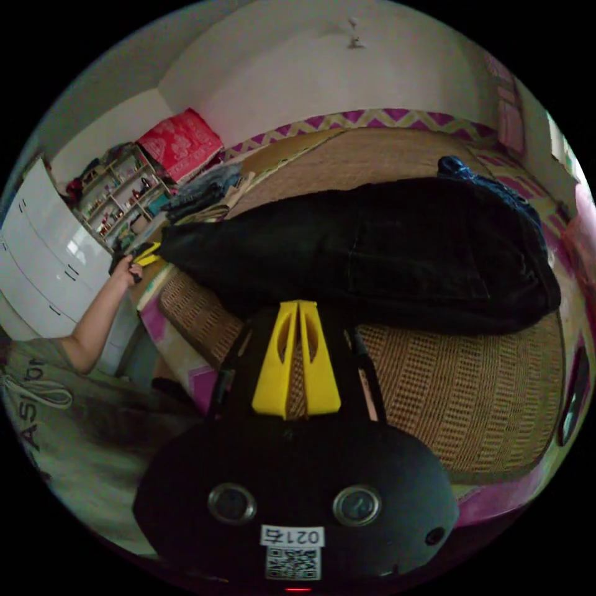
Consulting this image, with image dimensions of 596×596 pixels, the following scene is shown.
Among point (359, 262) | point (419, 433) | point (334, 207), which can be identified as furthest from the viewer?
point (334, 207)

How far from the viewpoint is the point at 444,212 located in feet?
0.830

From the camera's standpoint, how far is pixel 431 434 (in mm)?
152

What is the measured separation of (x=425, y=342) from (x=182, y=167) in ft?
11.380

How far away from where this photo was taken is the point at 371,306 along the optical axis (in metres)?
0.239

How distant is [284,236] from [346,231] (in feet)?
0.459

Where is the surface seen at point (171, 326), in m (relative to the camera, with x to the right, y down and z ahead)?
(-0.354, 0.067, 0.412)

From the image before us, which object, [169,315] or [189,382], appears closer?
[189,382]

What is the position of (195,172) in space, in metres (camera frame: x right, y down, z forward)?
(-1.696, -2.130, 2.123)

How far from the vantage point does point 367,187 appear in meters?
0.358

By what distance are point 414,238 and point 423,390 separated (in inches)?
10.09

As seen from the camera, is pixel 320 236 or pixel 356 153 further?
pixel 356 153

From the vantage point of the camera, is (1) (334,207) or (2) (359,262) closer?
(2) (359,262)

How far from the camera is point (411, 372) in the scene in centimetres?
20.8

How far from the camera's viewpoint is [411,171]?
48.3 cm

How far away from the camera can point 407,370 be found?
0.212m

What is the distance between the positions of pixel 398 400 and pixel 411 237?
276 millimetres

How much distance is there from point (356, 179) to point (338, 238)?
0.395 meters

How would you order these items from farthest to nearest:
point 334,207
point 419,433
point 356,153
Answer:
point 356,153 → point 334,207 → point 419,433

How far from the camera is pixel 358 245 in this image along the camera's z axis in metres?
0.312

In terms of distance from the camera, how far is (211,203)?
0.676m

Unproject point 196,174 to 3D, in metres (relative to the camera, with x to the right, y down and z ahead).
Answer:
(-1.690, -2.129, 2.160)

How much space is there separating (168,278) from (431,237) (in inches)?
31.04
